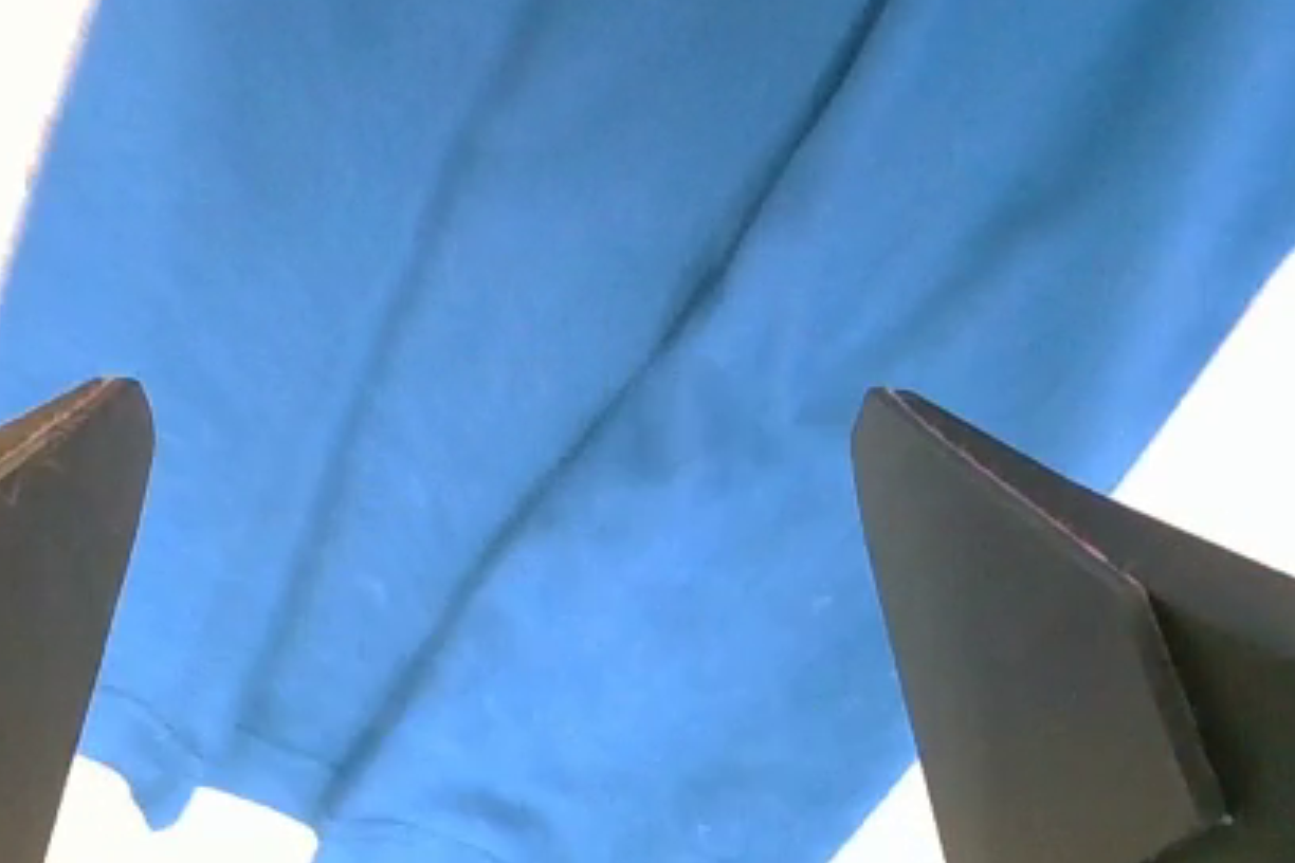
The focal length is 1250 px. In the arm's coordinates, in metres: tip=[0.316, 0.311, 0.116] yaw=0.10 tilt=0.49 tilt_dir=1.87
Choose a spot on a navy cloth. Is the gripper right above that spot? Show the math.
Navy cloth: pixel (518, 160)
Where the gripper would land: (549, 159)
Gap right in the picture ≈ -0.005 m
Gap up in the picture ≈ 0.000 m
Picture right, in the arm's axes = (cos(yaw), sin(yaw)) = (cos(0.10), sin(0.10)) = (0.995, 0.100)
Picture up, in the arm's axes = (-sin(yaw), cos(yaw)) = (-0.100, 0.995)
Move = gap right × picture right + gap up × picture up = -0.005 × (0.995, 0.100) + 0.000 × (-0.100, 0.995) = (-0.005, -0.001) m
New position = tip + move = (0.316, 0.311) + (-0.005, -0.001) = (0.311, 0.310) m
Length of the move = √((-0.005)² + (-0.001)²) = 0.005 m
Lined up (within 0.02 m)? 0.005 < 0.02, so yes
